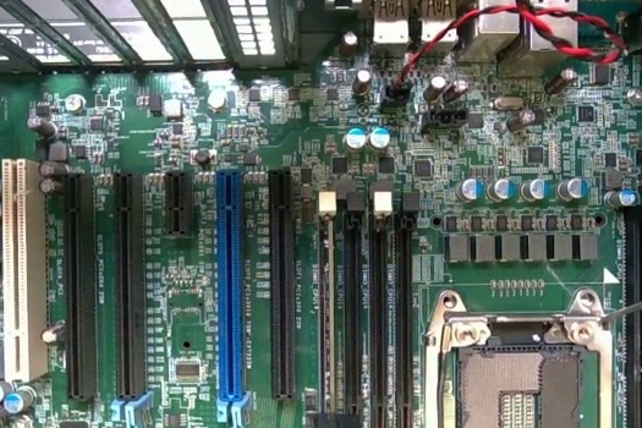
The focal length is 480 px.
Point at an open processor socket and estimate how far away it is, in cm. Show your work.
Pixel: (517, 409)
Endpoints: (425, 404), (611, 402)
Apparent size = sqrt((611 - 425)**2 + (404 - 402)**2) = 186 px
Actual size ~ 7.7 cm
Distance from the camera = focal length * actual size / apparent size = 480 * 7.7 / 186 = 19.9 cm
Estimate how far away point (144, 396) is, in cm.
19.5
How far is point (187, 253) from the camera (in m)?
0.197
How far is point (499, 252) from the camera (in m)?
0.190
